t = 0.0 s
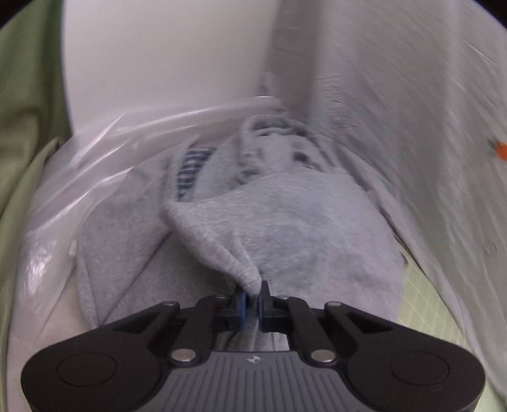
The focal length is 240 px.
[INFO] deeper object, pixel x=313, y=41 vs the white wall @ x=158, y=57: pixel x=313, y=41
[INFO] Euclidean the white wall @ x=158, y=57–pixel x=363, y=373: 38.3 cm
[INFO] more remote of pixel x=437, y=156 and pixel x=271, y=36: pixel x=271, y=36
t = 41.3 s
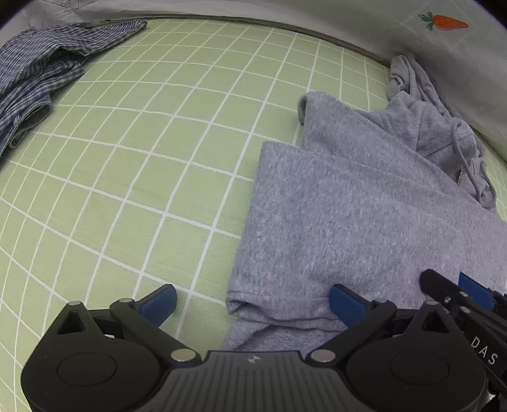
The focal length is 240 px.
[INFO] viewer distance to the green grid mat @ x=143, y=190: 17.1 cm
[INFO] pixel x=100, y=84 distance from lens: 21.0 cm
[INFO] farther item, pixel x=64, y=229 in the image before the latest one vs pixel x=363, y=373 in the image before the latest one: pixel x=64, y=229 in the image before the latest one
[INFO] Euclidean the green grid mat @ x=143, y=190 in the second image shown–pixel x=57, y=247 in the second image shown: 9.4 cm
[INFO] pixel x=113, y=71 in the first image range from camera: 21.2 cm
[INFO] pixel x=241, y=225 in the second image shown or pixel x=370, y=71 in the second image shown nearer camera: pixel x=241, y=225 in the second image shown
